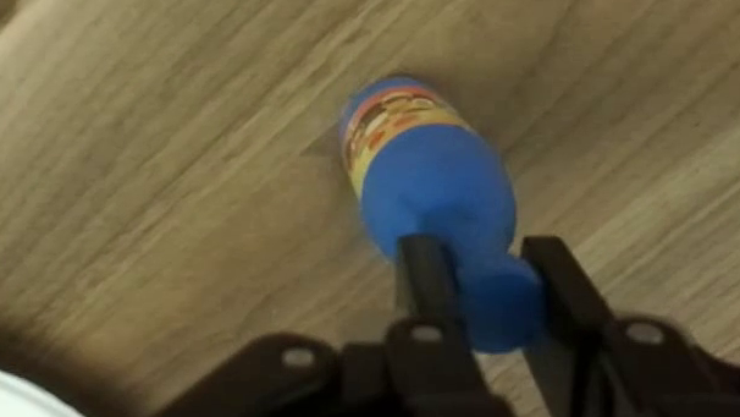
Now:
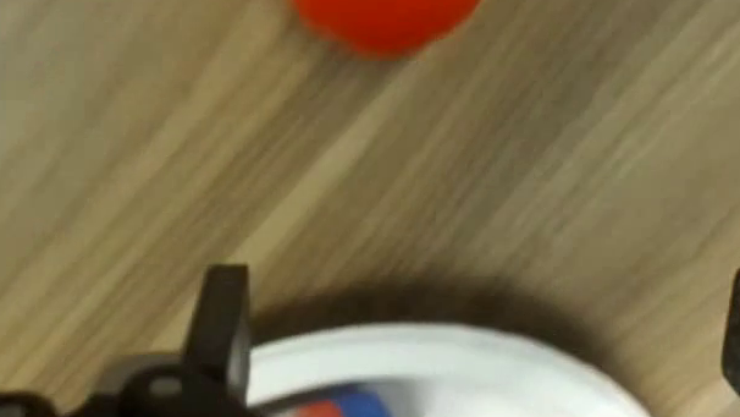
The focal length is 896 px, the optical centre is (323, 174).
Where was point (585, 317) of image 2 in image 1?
[124, 379]
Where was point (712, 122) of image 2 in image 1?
[237, 206]
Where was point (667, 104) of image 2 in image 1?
[190, 180]
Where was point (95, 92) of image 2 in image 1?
out of view
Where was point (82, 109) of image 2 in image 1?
out of view
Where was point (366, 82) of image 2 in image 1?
out of view
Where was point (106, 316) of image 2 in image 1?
out of view
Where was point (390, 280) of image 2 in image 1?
out of view
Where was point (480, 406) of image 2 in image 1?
out of view
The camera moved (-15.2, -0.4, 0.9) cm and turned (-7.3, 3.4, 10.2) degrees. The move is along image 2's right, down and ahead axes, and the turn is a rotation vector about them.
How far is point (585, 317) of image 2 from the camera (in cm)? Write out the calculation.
Match in image 1: (124, 379)
Lens distortion: small
Corrected for the turn = (124, 379) rotated by (7.3, -3.4, -10.2) degrees = (102, 300)
Shift in x = 102 - 585 = -483 px
Pixels from centre = 102 - 323 = -221 px
Depth = (focal length · move right - pixels from centre · move ahead) / shift = (896 · (-15.2) - (-221) · 0.9) / (-483) = (-13619.2 - (-198.9)) / (-483) = -13420.3 / (-483) = 27.8 cm
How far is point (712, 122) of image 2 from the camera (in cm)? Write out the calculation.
Match in image 1: (237, 206)
Lens distortion: small
Corrected for the turn = (237, 206) rotated by (7.3, -3.4, -10.2) degrees = (180, 112)
Shift in x = 180 - 712 = -532 px
Pixels from centre = 180 - 323 = -143 px
Depth = (focal length · move right - pixels from centre · move ahead) / shift = (896 · (-15.2) - (-143) · 0.9) / (-532) = (-13619.2 - (-128.7)) / (-532) = -13490.5 / (-532) = 25.4 cm
